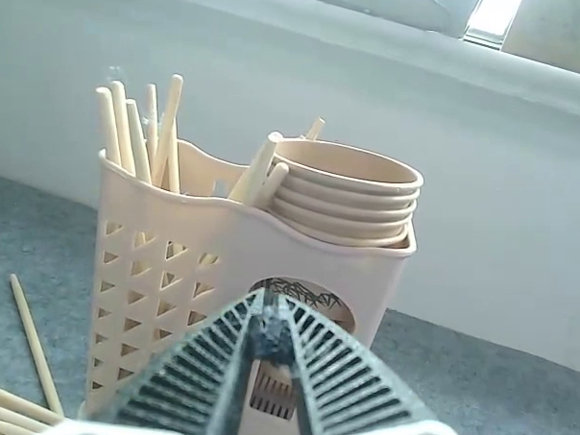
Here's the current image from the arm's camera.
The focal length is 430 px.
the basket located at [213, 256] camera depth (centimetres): 19
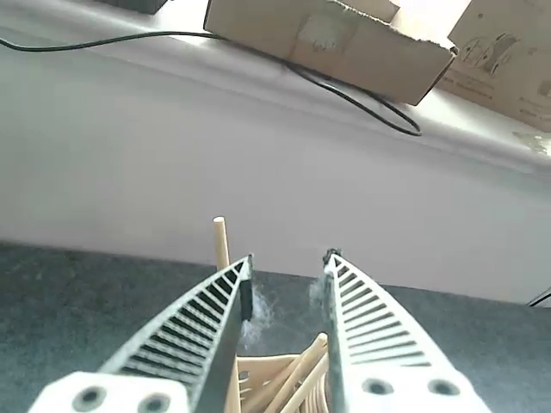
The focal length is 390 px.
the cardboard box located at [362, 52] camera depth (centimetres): 29
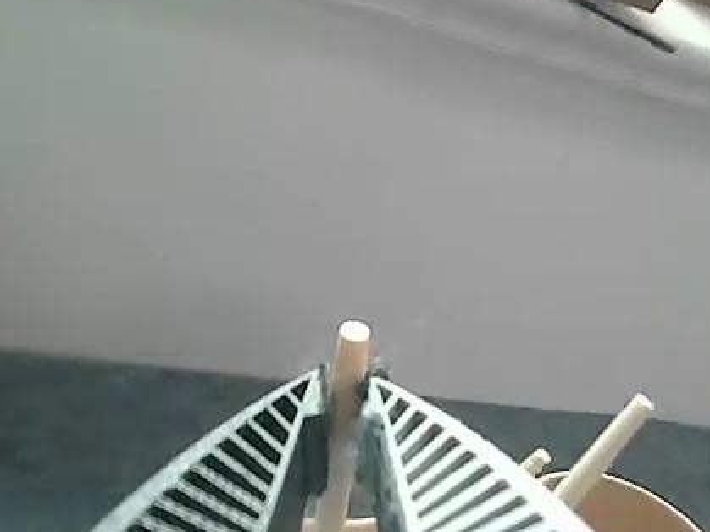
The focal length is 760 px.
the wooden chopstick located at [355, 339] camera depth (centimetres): 13
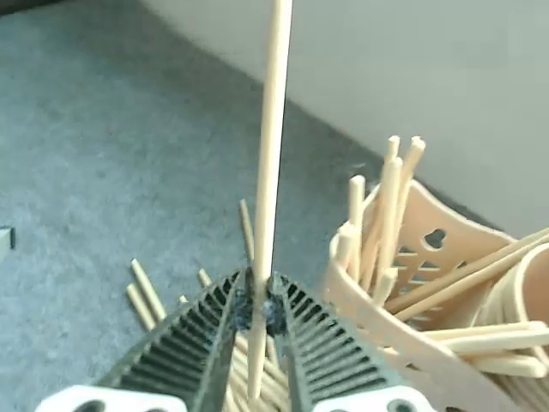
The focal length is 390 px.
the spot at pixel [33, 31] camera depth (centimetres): 52
